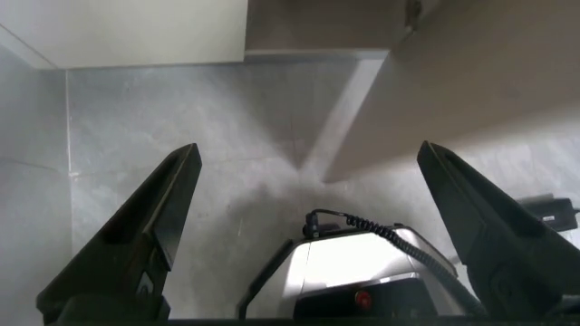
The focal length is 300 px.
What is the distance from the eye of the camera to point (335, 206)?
815 millimetres

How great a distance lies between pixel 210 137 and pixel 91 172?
295 millimetres

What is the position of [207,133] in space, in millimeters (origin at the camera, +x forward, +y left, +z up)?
(753, 211, 83)

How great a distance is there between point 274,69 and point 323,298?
57.8 centimetres

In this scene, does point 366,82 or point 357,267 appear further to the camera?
point 366,82

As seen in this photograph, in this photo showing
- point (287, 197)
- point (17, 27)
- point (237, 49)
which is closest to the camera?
point (17, 27)

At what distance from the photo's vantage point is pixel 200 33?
540 millimetres

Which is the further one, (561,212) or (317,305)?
(561,212)

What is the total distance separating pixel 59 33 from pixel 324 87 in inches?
23.34

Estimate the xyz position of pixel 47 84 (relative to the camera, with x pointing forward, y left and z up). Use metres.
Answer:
(0.596, 0.503, 0.168)

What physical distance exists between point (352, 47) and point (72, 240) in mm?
818

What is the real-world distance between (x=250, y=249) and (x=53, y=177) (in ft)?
1.562

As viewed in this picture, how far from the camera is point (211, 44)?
1.911 feet

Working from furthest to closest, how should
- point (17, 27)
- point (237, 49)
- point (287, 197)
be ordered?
point (287, 197) → point (237, 49) → point (17, 27)

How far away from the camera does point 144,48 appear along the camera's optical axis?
1.822ft

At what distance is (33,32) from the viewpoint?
1.509ft

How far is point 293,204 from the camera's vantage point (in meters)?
0.796

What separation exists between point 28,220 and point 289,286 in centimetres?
50.5

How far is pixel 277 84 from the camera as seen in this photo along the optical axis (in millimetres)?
794

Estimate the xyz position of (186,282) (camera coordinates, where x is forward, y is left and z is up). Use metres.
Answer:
(0.736, 0.263, -0.298)

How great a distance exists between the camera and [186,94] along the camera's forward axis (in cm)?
74.2

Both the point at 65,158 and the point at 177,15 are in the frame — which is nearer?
the point at 177,15

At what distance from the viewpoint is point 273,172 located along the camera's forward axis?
0.788 metres
